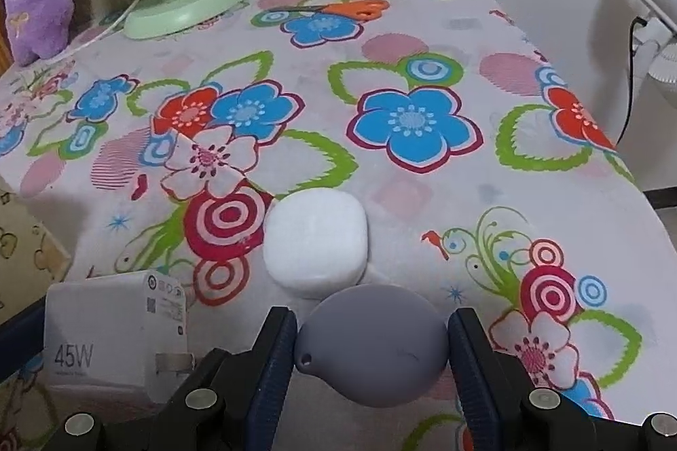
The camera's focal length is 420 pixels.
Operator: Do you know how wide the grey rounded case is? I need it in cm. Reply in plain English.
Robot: Approximately 4.2 centimetres.
